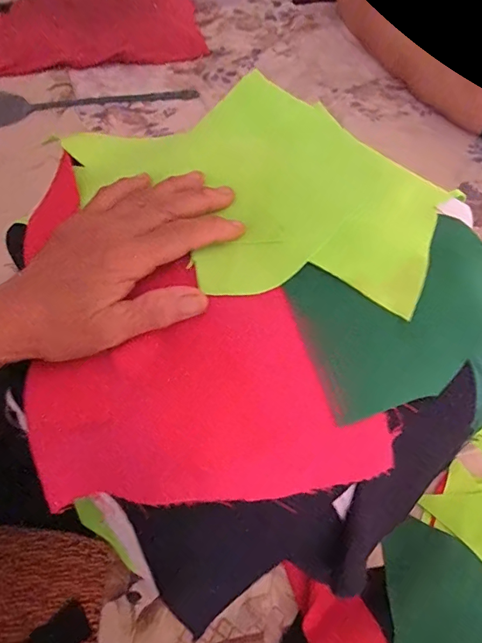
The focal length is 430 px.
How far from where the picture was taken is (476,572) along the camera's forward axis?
43.6cm

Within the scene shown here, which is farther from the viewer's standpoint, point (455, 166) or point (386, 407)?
point (455, 166)

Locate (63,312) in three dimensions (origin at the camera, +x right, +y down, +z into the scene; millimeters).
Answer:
(-95, -5, 231)

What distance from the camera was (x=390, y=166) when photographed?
338 millimetres

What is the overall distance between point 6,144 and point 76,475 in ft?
2.630

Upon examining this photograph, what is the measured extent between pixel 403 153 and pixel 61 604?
893mm

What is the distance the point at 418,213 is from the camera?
29.6 centimetres

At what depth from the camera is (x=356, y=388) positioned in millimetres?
233

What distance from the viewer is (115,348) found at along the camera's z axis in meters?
0.245

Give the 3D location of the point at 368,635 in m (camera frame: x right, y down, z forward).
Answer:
(0.122, 0.300, 0.414)

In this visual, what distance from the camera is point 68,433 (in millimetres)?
255

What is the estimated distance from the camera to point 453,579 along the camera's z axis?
1.431ft

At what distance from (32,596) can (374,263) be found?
389 mm

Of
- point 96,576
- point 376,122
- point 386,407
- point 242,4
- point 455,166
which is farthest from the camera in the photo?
point 242,4

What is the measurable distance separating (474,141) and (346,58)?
427mm

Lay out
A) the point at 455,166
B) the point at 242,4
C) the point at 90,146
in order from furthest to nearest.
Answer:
the point at 242,4 → the point at 455,166 → the point at 90,146

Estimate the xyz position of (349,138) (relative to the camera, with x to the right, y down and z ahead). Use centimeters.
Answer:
(9.1, -15.3, 36.3)

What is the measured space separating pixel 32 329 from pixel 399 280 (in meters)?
0.209

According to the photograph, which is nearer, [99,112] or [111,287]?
[111,287]

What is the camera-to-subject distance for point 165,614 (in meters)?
0.447

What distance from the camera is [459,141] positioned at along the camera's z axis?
893mm

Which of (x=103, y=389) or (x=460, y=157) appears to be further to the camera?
(x=460, y=157)

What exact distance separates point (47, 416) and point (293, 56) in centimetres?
113.6
